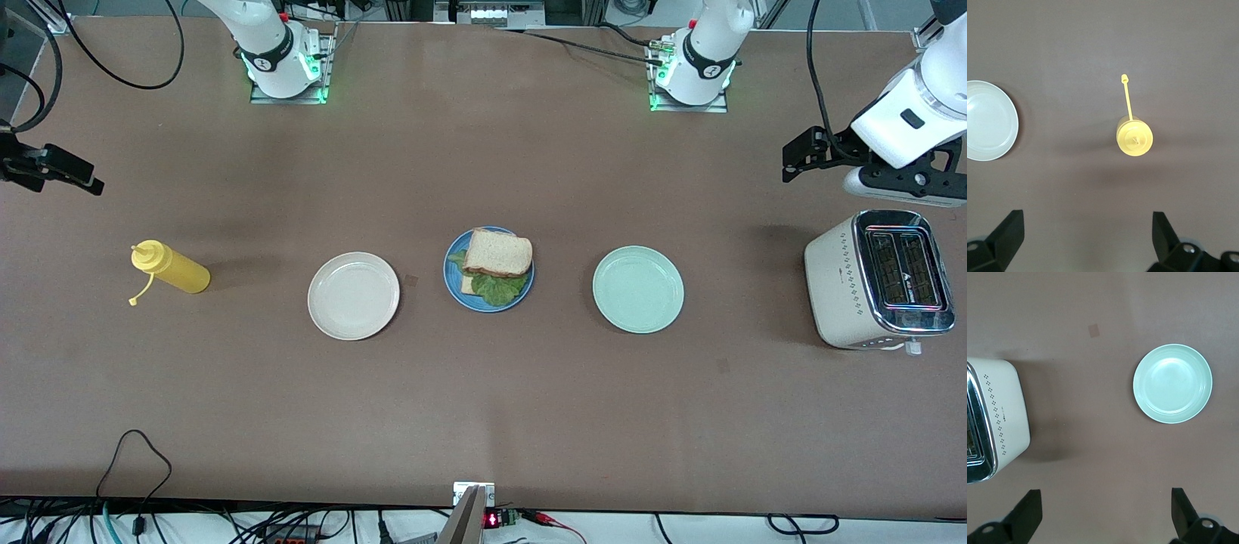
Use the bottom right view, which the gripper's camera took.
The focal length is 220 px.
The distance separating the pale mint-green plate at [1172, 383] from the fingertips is 447 millimetres.
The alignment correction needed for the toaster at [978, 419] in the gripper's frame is 258 millimetres to the left and 23 millimetres up.
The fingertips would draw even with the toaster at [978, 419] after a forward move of 246 millimetres.
